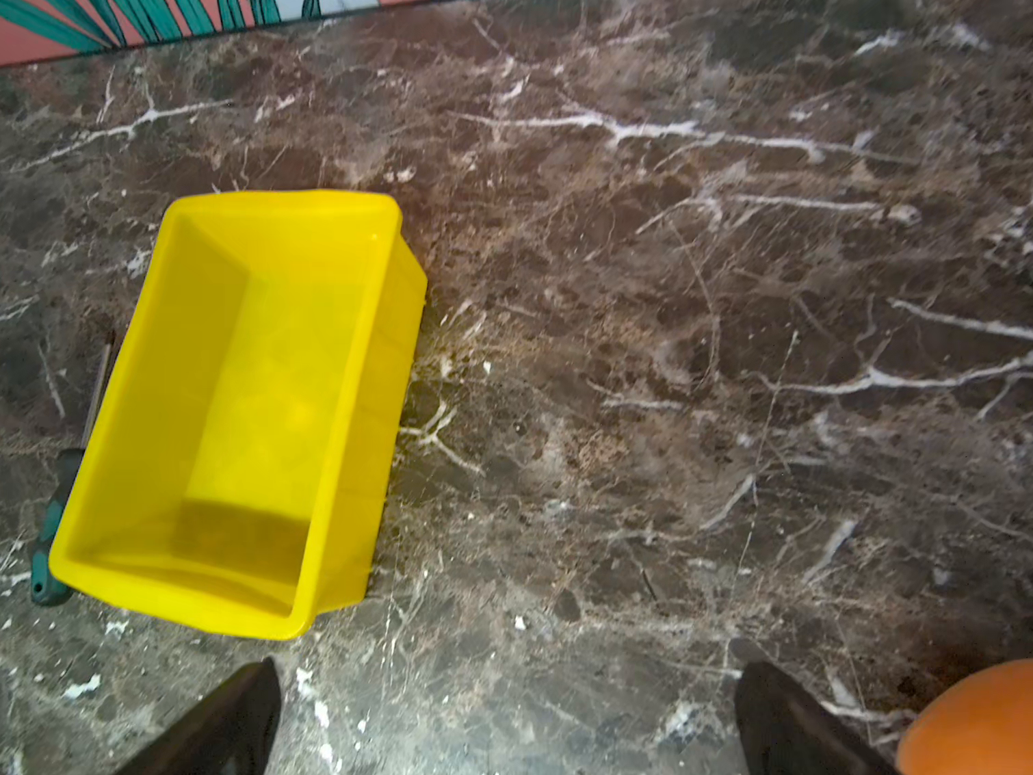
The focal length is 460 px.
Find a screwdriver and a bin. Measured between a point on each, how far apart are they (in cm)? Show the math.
Screwdriver: at (46, 596), depth ≈ 32.6 cm
Bin: at (224, 514), depth ≈ 32.8 cm
Offset in the image plane ≈ 13.6 cm
Depth offset = 32.8 - 32.6 = 0.2 cm
Straight-line distance = sqrt(offset in the image plane^2 + depth offset^2) = sqrt(13.6^2 + 0.2^2) = 13.6 cm
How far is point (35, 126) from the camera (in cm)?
52.0
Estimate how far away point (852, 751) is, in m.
0.063
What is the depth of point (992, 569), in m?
0.230
